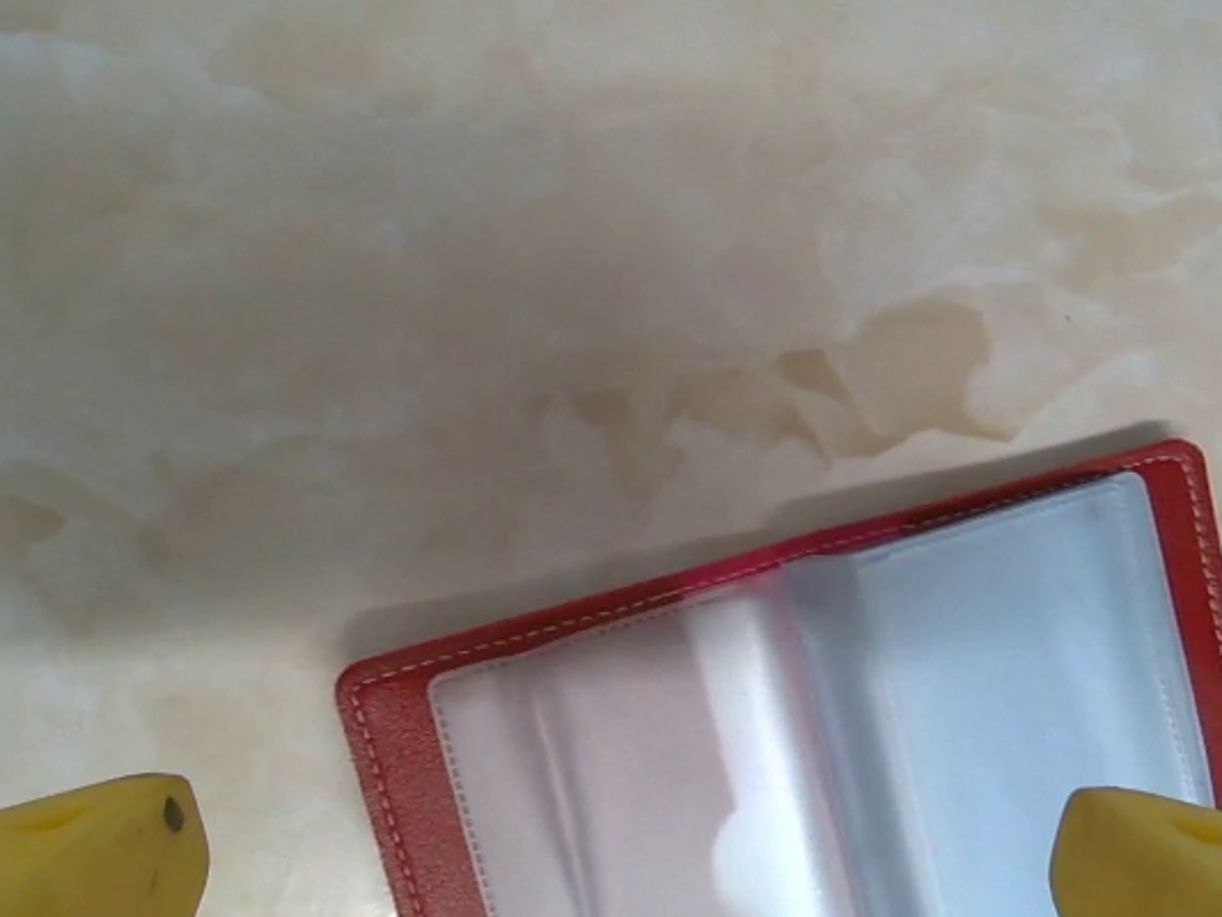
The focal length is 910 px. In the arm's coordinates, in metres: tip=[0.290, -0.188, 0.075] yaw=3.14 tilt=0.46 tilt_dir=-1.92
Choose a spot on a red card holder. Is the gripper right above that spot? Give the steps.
Red card holder: pixel (386, 702)
Where the gripper would land: (568, 688)
Gap right in the image ~ -0.030 m
Gap up in the image ~ -0.001 m
Image right, in the arm's axes = (cos(yaw), sin(yaw)) = (cos(3.14), sin(3.14)) = (-1.000, 0.002)
Image up, in the arm's axes = (-sin(yaw), cos(yaw)) = (-0.002, -1.000)
Move = gap right * image right + gap up * image up = -0.030 * (-1.000, 0.002) + (-0.001) * (-0.002, -1.000) = (0.030, 0.001) m
Goal = tip + move = (0.290, -0.188) + (0.030, 0.001) = (0.320, -0.187) m
Length of the move = sqrt(0.030**2 + 0.001**2) = 0.030 m
Lined up (within 0.02 m)? 0.030 >= 0.02, so no
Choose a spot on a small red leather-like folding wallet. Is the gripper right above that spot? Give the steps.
Small red leather-like folding wallet: pixel (737, 798)
Where the gripper would land: (568, 688)
Gap right in the image ~ 0.031 m
Gap up in the image ~ -0.021 m
Image right, in the arm's axes = (cos(yaw), sin(yaw)) = (cos(3.14), sin(3.14)) = (-1.000, 0.002)
Image up, in the arm's axes = (-sin(yaw), cos(yaw)) = (-0.002, -1.000)
Move = gap right * image right + gap up * image up = 0.031 * (-1.000, 0.002) + (-0.021) * (-0.002, -1.000) = (-0.031, 0.021) m
Goal = tip + move = (0.290, -0.188) + (-0.031, 0.021) = (0.259, -0.167) m
Length of the move = sqrt((-0.031)**2 + 0.021**2) = 0.037 m
Lined up (within 0.02 m)? 0.037 >= 0.02, so no
